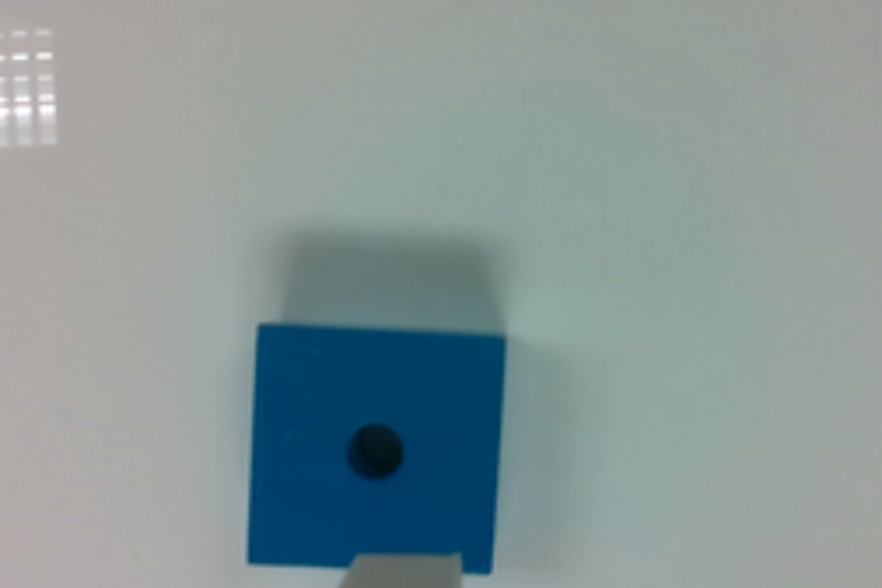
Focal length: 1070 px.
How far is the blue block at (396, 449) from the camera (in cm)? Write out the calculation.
Actual size: about 6.8 cm
Endpoints: (252, 444), (497, 454)
Size in the image = sqrt((497 - 252)^2 + (454 - 444)^2) = 245 px
Distance from the camera = focal length * actual size / size in the image = 1070 * 6.8 / 245 = 29.7 cm
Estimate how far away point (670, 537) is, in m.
0.332
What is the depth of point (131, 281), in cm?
33.2
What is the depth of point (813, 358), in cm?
33.3
